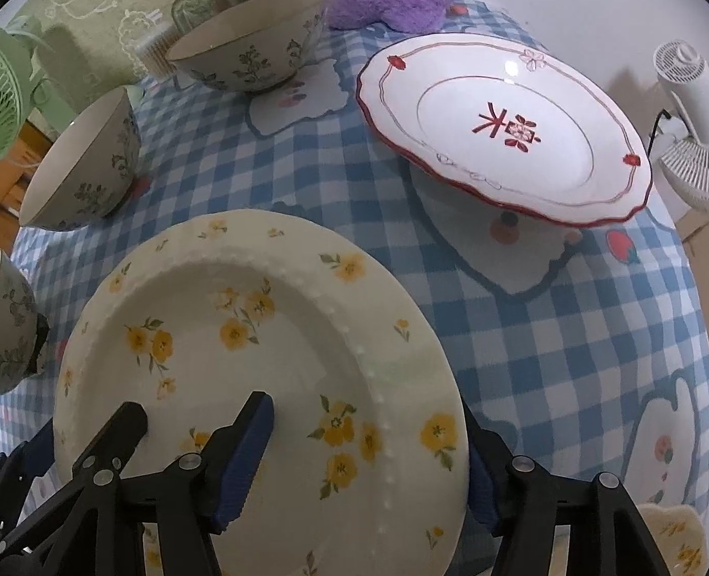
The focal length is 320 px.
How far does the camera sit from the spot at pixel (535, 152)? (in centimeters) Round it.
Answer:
15
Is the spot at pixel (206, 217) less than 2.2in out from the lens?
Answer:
nope
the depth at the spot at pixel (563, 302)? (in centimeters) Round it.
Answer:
12
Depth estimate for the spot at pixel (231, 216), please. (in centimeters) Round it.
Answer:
13
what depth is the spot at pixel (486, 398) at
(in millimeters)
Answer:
114
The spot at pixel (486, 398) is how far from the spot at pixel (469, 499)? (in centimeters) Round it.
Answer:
5
